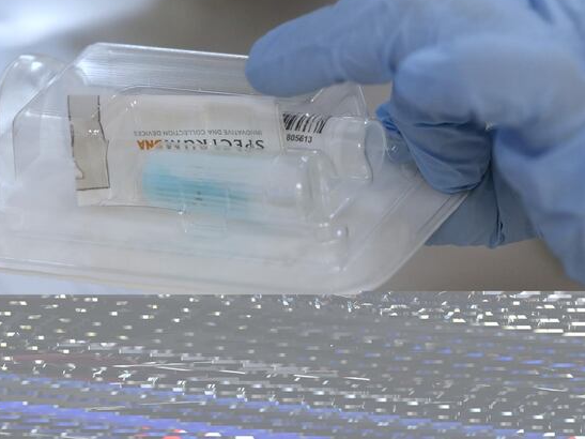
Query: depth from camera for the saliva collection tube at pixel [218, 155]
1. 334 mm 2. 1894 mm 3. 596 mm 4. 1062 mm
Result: 1
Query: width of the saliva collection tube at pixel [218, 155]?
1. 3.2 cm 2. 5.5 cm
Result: 1
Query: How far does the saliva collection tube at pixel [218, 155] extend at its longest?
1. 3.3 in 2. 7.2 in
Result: 1
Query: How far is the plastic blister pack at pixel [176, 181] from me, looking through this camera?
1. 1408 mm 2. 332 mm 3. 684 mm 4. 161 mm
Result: 2
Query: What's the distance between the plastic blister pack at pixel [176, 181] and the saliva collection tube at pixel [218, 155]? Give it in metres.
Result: 0.013 m
